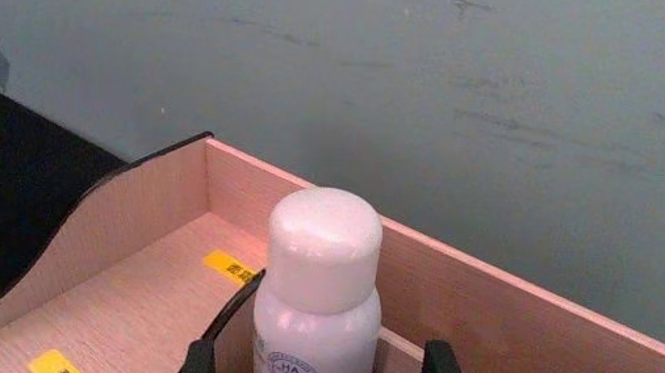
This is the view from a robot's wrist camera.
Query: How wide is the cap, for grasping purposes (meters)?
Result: 0.033
